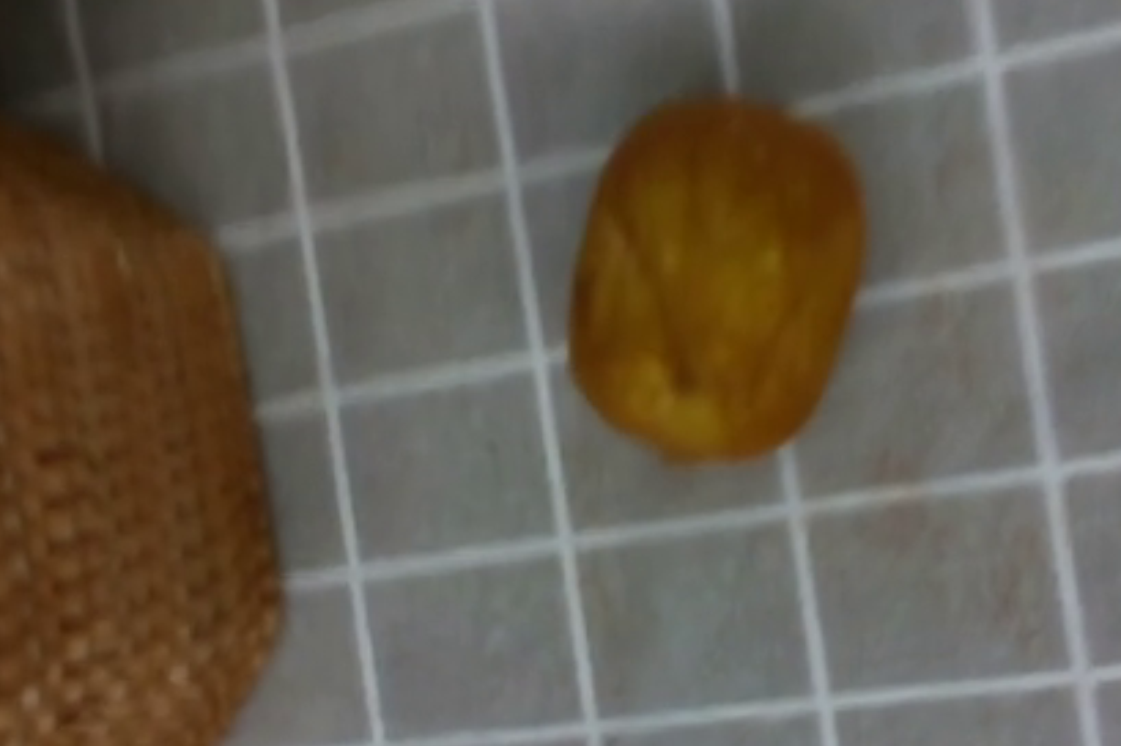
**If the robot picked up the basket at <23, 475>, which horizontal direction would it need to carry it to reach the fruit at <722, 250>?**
right

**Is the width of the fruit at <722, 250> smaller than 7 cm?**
yes

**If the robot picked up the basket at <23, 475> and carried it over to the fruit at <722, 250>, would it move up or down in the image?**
up

